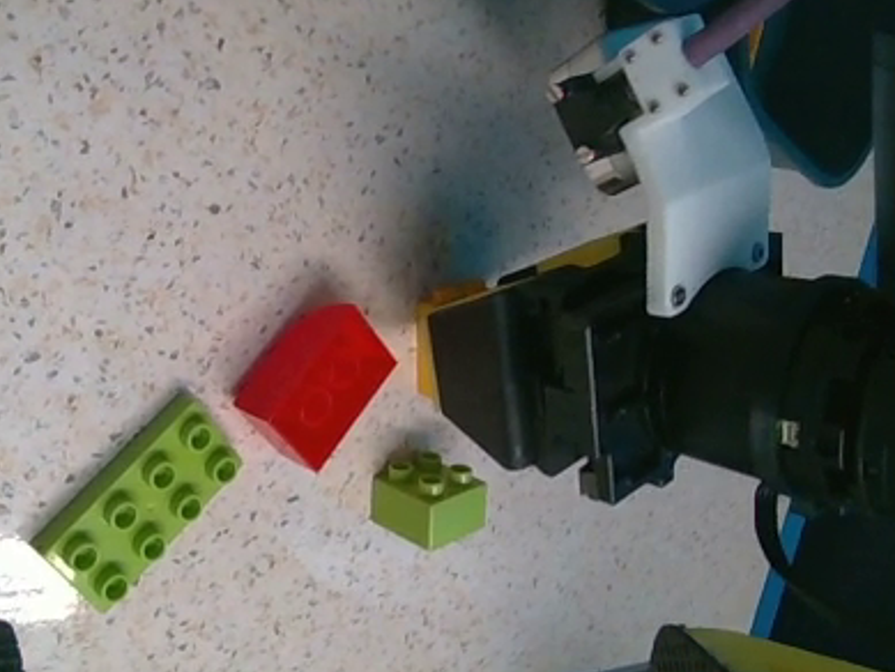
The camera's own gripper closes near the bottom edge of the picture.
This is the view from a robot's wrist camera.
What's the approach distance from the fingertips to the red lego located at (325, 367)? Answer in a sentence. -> In the pointing direction, the distance still to close between the jaws and the red lego located at (325, 367) is 7.3 inches.
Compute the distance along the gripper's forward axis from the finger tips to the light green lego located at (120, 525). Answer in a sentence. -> Measured along the approach axis, the fingertips are short of the light green lego located at (120, 525) by 5.5 inches.
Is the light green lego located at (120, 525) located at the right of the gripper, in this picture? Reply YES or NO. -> NO
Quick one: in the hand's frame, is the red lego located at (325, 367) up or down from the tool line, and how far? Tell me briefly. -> You'd move 2.6 inches down.
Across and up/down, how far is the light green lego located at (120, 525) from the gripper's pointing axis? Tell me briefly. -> The gripper should go 2.5 inches left and 3.7 inches down.
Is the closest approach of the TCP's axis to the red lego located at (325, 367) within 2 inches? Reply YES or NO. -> NO
